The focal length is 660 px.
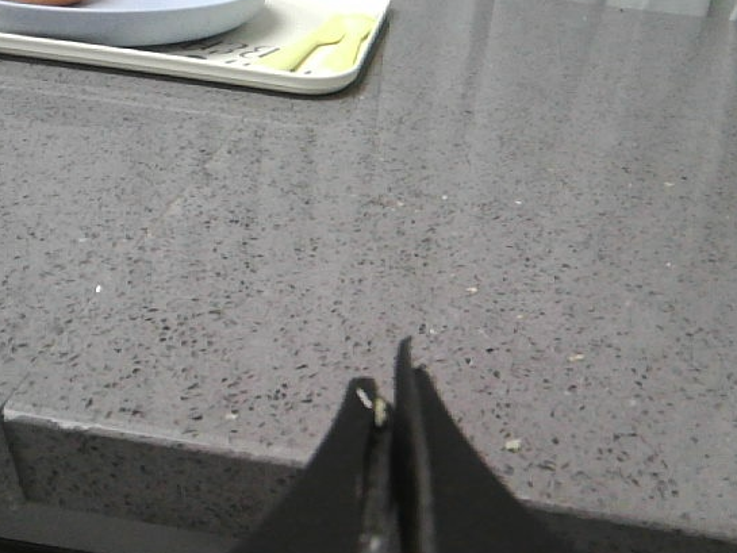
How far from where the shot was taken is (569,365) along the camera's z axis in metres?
0.218

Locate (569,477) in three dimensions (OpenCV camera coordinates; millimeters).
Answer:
(54, 54, 181)

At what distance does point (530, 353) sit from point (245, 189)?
0.145 metres

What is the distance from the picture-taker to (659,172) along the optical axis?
34.8cm

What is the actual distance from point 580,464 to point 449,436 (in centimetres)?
11.0

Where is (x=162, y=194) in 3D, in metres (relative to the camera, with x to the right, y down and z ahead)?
(-0.088, -0.036, 0.287)

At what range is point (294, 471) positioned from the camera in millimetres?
180

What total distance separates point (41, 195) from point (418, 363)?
176 millimetres

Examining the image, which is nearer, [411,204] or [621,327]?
[621,327]

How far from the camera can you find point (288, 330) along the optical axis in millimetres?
221

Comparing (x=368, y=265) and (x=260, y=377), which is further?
(x=368, y=265)

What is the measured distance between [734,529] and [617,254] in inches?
5.02

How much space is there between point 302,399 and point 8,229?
0.142 metres

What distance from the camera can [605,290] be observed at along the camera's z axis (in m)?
0.255

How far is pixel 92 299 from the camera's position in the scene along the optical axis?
0.744ft

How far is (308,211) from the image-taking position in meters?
0.284

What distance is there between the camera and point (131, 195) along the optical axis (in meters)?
0.284

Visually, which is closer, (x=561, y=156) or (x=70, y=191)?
(x=70, y=191)

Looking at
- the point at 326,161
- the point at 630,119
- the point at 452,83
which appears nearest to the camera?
the point at 326,161

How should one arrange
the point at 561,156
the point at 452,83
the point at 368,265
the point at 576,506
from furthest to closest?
1. the point at 452,83
2. the point at 561,156
3. the point at 368,265
4. the point at 576,506

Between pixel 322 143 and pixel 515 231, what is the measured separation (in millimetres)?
115

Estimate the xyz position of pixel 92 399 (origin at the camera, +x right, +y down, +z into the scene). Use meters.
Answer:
(-0.077, 0.034, 0.192)

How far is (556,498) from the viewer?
0.176 meters
